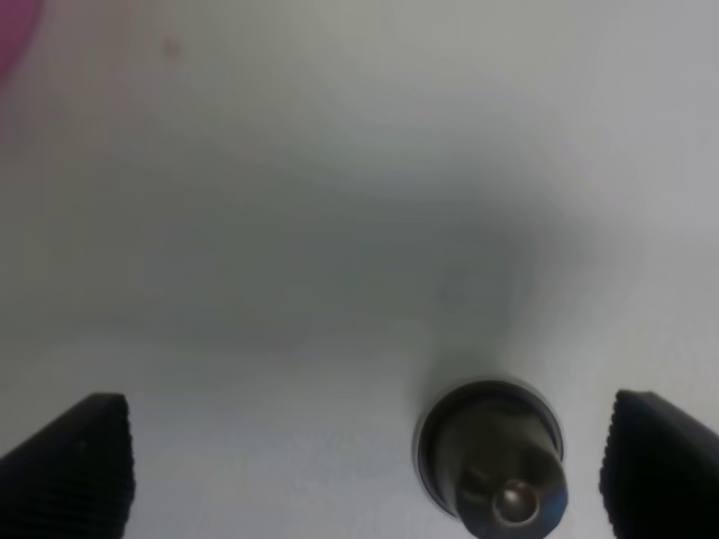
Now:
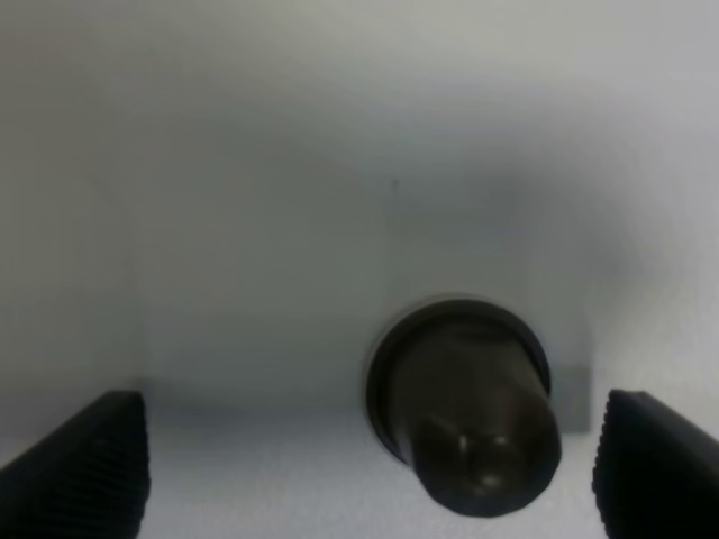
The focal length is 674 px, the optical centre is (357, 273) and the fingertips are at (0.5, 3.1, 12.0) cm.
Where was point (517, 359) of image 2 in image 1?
[535, 427]
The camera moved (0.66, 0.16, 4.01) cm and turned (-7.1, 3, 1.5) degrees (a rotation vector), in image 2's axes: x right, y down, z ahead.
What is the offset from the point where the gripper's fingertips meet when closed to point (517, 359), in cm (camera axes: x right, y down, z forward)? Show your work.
In image 1: (535, 427)
Lens distortion: small, but the point shifts too little to triangulate reliably
Estimated depth ≈ 11.4 cm
Right of the camera = (x - centre x) · depth / focal length = (517 - 357) · 11.4 / 674 = 2.7 cm
Down from the camera = (y - centre y) · depth / focal length = (359 - 273) · 11.4 / 674 = 1.5 cm
From the fingertips = (right, down, depth) - fingertips = (2.7, 1.5, 11.4) - (0.5, 3.1, 12.0) = (2.2, -1.6, -0.6) cm
Would closing now pinch that exact spot? maybe
